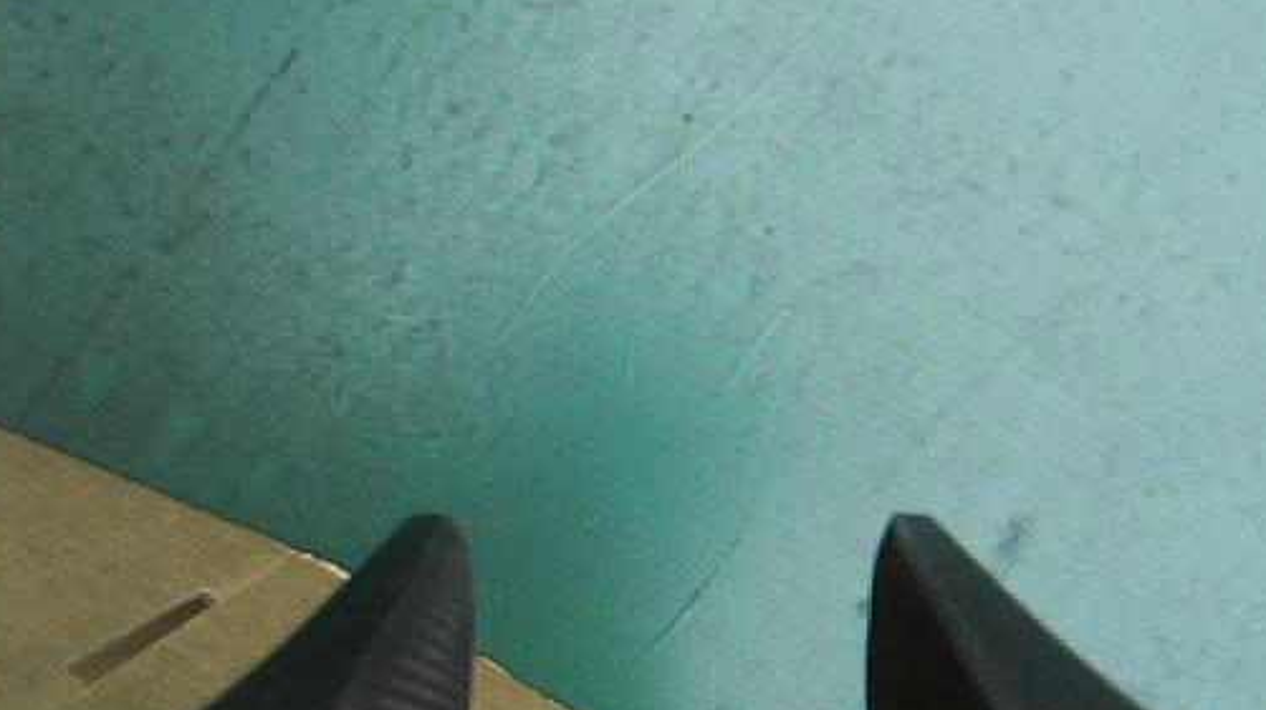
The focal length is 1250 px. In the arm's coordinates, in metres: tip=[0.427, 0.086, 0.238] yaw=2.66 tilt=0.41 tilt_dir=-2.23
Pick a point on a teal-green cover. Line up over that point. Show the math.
Teal-green cover: at (857, 109)
Where the gripper would land: (598, 450)
Gap right in the image ≈ 0.057 m
Gap up in the image ≈ 0.079 m
Image right, in the arm's axes = (cos(yaw), sin(yaw)) = (cos(2.66), sin(2.66)) = (-0.886, 0.463)
Image up, in the arm's axes = (-sin(yaw), cos(yaw)) = (-0.463, -0.886)
Move = gap right × image right + gap up × image up = 0.057 × (-0.886, 0.463) + 0.079 × (-0.463, -0.886) = (-0.087, -0.044) m
Target = tip + move = (0.427, 0.086) + (-0.087, -0.044) = (0.340, 0.042) m
Length of the move = √((-0.087)² + (-0.044)²) = 0.097 m
Already lined up (within 0.02 m)? 0.097 ≥ 0.02, so no
